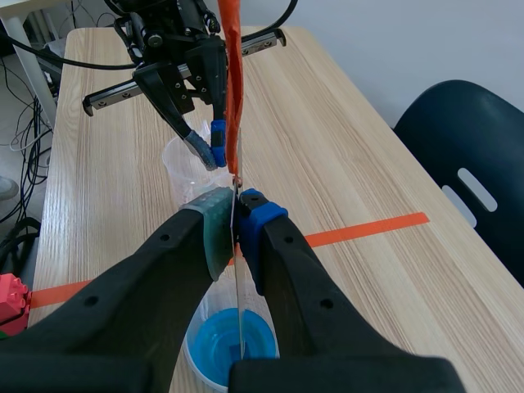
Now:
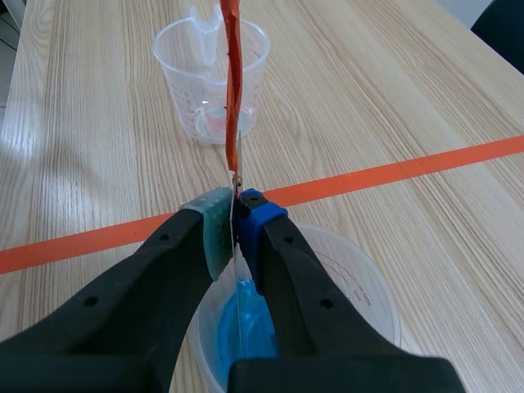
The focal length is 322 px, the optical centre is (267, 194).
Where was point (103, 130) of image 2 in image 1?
[119, 201]
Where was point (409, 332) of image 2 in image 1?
hidden
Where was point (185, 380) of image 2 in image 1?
[173, 376]
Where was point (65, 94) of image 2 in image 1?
[91, 171]
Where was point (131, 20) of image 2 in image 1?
[139, 111]
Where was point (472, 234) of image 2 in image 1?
[368, 284]
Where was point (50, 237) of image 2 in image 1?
[83, 279]
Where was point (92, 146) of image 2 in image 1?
[111, 213]
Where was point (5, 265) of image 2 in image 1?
[52, 298]
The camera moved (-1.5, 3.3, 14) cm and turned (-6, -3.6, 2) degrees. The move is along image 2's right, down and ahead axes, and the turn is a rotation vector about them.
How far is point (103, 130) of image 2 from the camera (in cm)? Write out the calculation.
Match in image 1: (119, 201)
Lens distortion: small
Corrected for the turn = (119, 201) rotated by (6, 3.6, -2) degrees = (142, 172)
Shift in y = 172 - 130 = 42 px
Pixels from centre = 172 - 194 = -22 px
Depth = (focal length · move down - pixels from centre · move ahead) / shift = (322 · 3.3 - (-22) · 14) / 42 = (1062.6 - (-308)) / 42 = 1370.6 / 42 = 32.6 cm
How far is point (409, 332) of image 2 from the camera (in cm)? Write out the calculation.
Match in image 1: hidden, so can't triangulate
Depth by eye ≈ 22.2 cm
